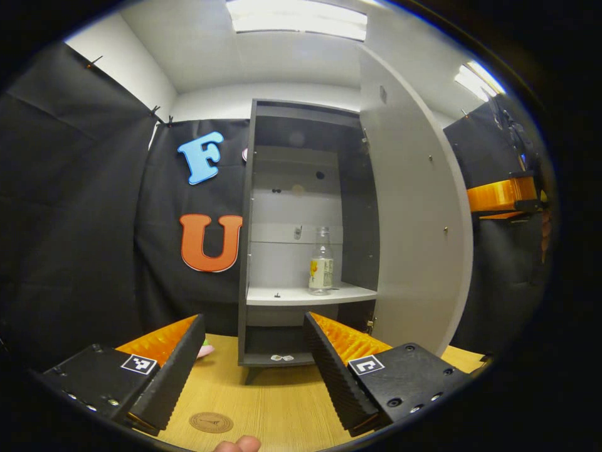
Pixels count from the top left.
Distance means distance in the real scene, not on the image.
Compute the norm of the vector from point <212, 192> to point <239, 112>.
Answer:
Around 110.8 centimeters, point to point.
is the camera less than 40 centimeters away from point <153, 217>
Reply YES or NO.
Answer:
NO
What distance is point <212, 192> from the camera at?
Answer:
Roughly 87.1 centimeters from the viewpoint.
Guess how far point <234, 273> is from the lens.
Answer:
Roughly 79.6 centimeters.
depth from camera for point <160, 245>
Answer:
Looks like 75.9 centimeters.
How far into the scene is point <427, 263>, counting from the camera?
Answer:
The depth is 31.9 centimeters.
